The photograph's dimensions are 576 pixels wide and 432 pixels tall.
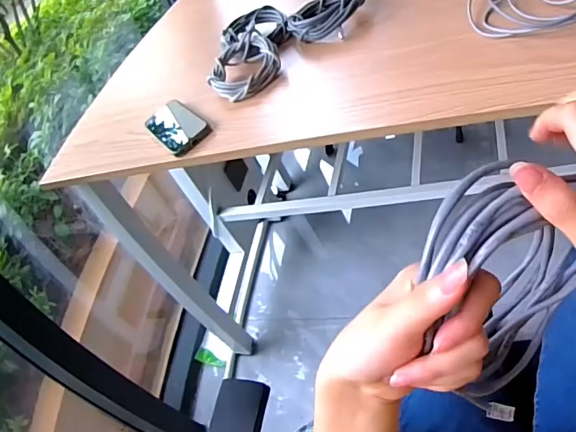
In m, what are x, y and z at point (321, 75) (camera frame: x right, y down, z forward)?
(0.045, -0.205, 0.723)

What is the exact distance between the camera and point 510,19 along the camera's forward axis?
59.8 centimetres

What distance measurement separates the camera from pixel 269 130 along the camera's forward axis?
0.679 meters

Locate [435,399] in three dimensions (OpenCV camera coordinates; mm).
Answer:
(155, 217, 540)

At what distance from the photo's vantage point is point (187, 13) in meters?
1.184

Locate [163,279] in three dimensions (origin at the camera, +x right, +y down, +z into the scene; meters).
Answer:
(-0.322, 0.161, 1.235)

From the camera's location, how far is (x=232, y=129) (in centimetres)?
71.5

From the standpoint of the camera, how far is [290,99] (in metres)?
0.710

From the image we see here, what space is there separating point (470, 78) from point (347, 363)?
451mm

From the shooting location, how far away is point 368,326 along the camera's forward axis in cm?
24.1

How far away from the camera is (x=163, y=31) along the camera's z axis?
1.156 m

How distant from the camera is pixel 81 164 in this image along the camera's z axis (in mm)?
846

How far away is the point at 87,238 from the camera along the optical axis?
1.663m
